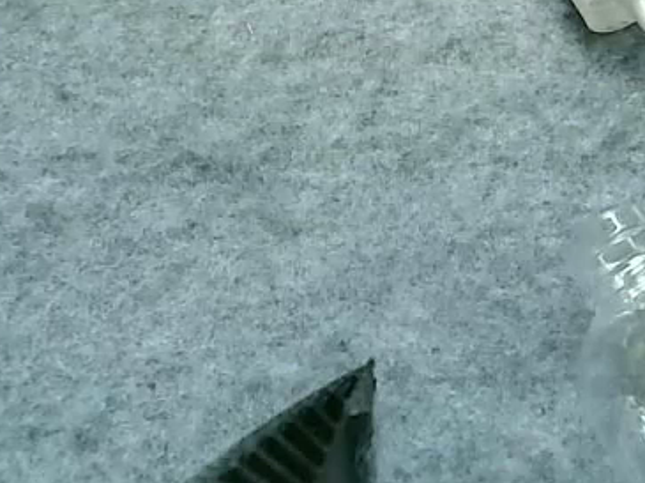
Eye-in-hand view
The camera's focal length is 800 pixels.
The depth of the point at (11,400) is 21 centimeters.
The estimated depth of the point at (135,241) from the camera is 22 centimeters.
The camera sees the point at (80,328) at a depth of 21 centimeters.
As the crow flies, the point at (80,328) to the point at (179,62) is 8 centimeters.
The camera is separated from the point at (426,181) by 21 centimeters.
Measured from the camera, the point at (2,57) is 25 centimeters away.
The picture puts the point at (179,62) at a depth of 24 centimeters.
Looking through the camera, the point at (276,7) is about 24 centimeters away.
